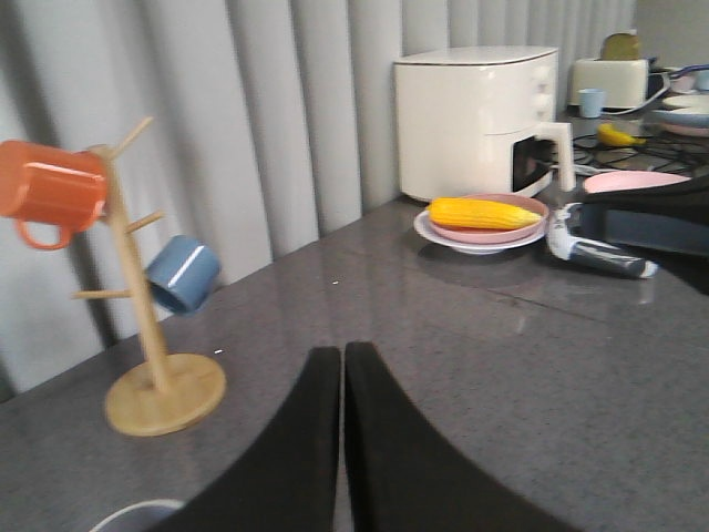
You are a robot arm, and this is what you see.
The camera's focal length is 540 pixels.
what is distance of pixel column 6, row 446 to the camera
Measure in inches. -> 22.6 inches
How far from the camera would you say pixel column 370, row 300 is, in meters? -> 0.758 meters
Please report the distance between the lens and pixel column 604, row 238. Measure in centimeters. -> 29.9 centimeters
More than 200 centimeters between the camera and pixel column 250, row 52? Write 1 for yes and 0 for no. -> 0
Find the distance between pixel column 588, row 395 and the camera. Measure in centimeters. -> 54.6 centimeters
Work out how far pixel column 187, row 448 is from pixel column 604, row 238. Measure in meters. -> 0.441 meters
